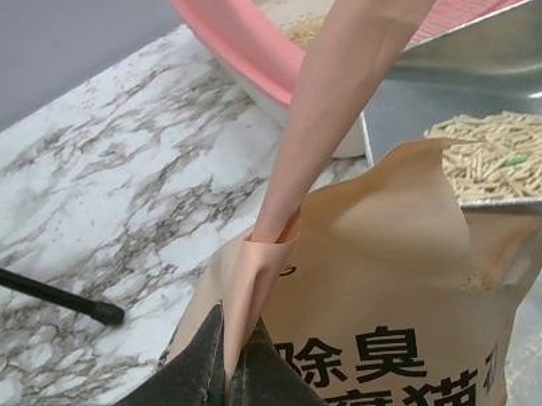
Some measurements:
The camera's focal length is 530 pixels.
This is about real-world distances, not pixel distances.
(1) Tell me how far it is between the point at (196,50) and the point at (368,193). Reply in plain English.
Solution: Roughly 0.589m.
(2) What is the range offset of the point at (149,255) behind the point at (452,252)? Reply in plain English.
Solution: By about 0.330m.
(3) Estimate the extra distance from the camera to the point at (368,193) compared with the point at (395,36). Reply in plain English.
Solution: My estimate is 0.049m.
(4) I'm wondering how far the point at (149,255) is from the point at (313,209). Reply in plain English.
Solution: My estimate is 0.360m.
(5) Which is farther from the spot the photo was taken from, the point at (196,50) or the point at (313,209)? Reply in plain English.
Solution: The farther one is the point at (196,50).
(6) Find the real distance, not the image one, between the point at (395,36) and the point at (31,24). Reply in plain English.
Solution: My estimate is 0.654m.
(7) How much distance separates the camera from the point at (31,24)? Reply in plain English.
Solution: The point at (31,24) sits about 0.639m away.
